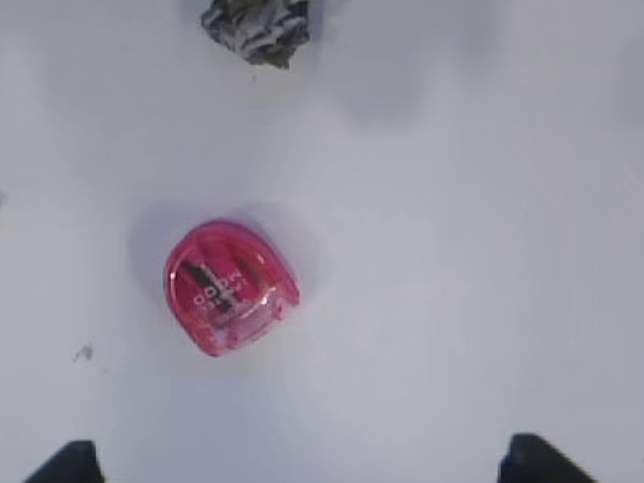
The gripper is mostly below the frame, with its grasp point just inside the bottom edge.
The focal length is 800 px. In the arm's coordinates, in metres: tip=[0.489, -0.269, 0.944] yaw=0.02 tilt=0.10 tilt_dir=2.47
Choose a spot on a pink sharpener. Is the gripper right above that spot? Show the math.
Pink sharpener: at (231, 290)
Going straight down, the gripper lands at: (320, 209)
Error right in the image ≈ -0.027 m
Error up in the image ≈ -0.021 m
Image right, in the arm's axes = (cos(yaw), sin(yaw)) = (cos(0.02), sin(0.02)) = (1.000, 0.020)
Image up, in the arm's axes = (-sin(yaw), cos(yaw)) = (-0.020, 1.000)
Move = error right × image right + error up × image up = -0.027 × (1.000, 0.020) + (-0.021) × (-0.020, 1.000) = (-0.027, -0.022) m
Goal = tip + move = (0.489, -0.269) + (-0.027, -0.022) = (0.462, -0.291) m
Length of the move = √((-0.027)² + (-0.022)²) = 0.035 m
Lined up (within 0.02 m)? 0.035 ≥ 0.02, so no
